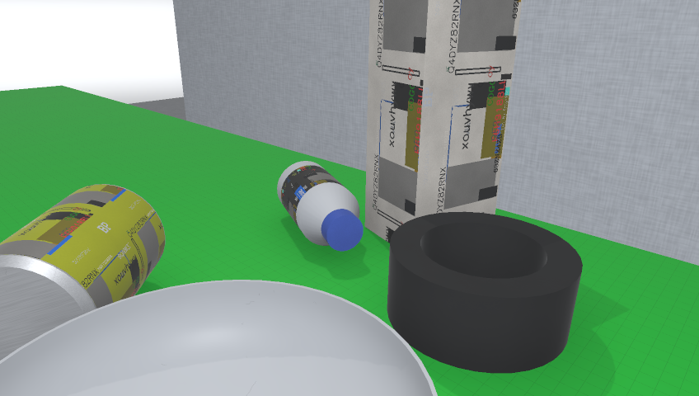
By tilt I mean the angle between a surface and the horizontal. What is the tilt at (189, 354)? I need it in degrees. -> 37
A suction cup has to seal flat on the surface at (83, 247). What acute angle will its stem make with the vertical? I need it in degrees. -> 38
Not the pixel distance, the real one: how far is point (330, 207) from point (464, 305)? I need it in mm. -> 152
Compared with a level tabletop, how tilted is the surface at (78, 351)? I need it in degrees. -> 66
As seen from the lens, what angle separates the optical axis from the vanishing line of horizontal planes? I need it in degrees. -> 21
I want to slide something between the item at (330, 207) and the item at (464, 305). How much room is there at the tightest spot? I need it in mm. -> 43
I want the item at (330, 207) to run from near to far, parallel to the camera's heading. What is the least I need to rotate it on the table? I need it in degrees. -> 22
